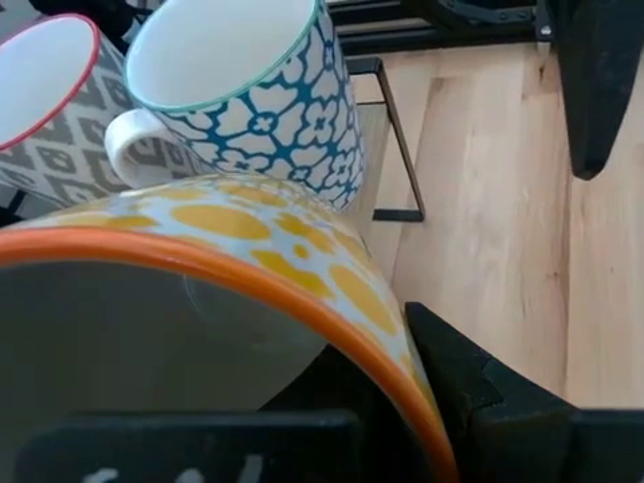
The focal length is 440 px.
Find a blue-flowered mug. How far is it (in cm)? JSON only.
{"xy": [236, 73], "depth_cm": 15.5}
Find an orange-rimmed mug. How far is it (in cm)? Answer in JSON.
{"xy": [161, 299], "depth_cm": 14.8}
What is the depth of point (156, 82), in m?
0.165
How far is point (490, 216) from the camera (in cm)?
37.8
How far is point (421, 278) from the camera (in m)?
0.372
